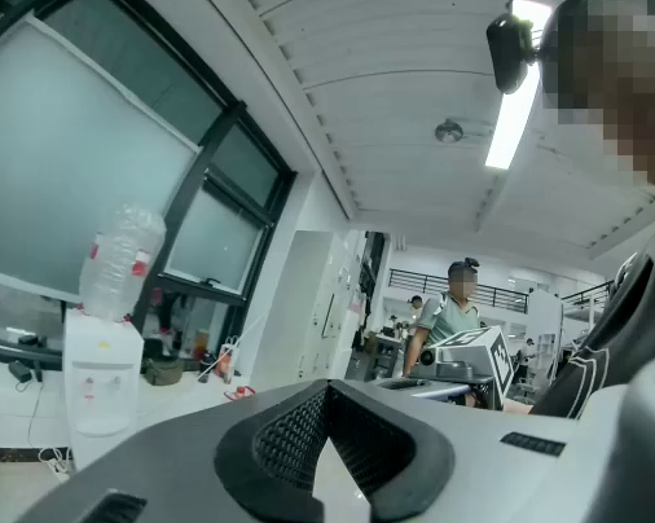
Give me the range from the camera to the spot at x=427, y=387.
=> 13.5 cm
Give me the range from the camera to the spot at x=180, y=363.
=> 102.3 cm
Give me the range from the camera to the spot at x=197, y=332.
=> 156.1 cm
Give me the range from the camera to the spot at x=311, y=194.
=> 207.7 cm
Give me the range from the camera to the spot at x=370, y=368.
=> 305.6 cm
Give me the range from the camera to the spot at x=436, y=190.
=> 217.6 cm
